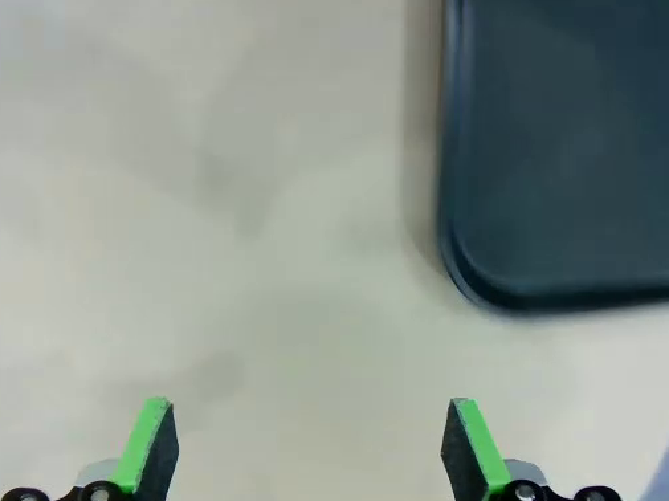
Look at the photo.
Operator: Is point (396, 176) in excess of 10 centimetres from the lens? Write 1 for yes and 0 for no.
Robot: 1
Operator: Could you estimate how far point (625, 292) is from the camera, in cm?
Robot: 25.7 centimetres
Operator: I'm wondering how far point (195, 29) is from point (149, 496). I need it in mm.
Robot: 167 millimetres
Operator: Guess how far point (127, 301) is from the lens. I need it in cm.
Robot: 20.2 centimetres
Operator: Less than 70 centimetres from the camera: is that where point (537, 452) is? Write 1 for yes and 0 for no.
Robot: 1
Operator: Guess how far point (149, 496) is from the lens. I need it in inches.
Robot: 3.5 inches
